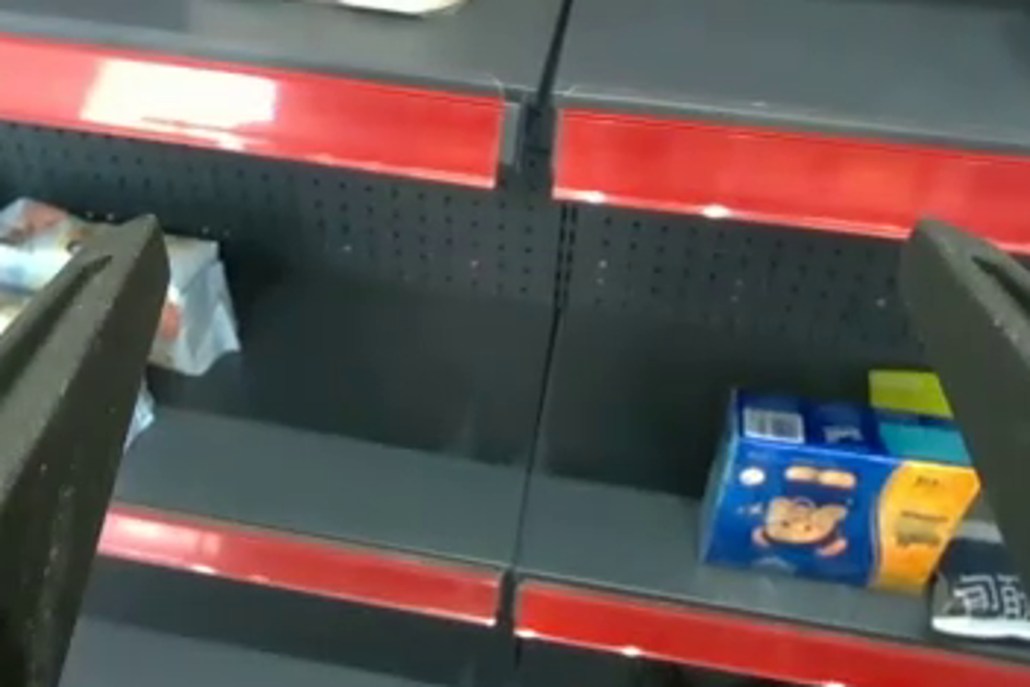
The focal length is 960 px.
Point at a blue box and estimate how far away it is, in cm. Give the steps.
Pixel: (837, 494)
Opposite edges: (713, 476), (969, 509)
Apparent size = √((969 − 713)² + (509 − 476)²) = 258 px
Physical size ≈ 16.2 cm
Distance = focal length × physical size / apparent size = 960 × 16.2 / 258 = 60.3 cm
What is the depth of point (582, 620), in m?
0.66
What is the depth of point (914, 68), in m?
0.44
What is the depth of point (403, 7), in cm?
45.4
